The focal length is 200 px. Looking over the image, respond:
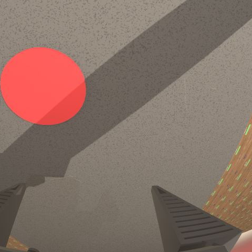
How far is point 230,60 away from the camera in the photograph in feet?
0.64

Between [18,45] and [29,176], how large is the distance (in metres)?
0.21

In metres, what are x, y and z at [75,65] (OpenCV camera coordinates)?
(-0.047, -0.056, 0.176)

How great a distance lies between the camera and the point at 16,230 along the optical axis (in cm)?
45.4

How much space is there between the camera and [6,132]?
0.724 ft

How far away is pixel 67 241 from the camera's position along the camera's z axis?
52.9 cm

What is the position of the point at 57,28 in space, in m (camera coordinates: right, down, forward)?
(-0.058, -0.086, 0.153)

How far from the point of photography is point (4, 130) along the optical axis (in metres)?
0.22

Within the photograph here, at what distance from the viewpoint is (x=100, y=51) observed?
17.5 cm

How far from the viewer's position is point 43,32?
0.15 metres

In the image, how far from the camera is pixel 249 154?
4.716ft

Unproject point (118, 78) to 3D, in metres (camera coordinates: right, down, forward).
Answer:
(-0.007, -0.047, 0.197)

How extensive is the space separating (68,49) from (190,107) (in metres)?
0.15

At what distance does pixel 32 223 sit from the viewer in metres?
0.42

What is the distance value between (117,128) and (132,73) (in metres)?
0.07
